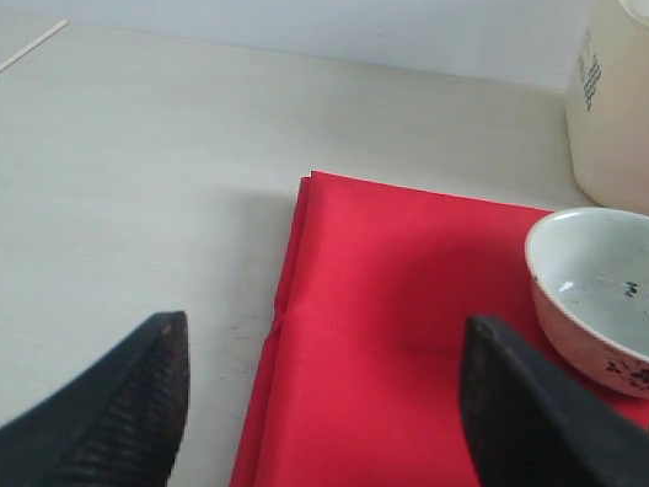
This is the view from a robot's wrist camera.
To grasp the bowl at (631, 295), the jaws have to slide right.
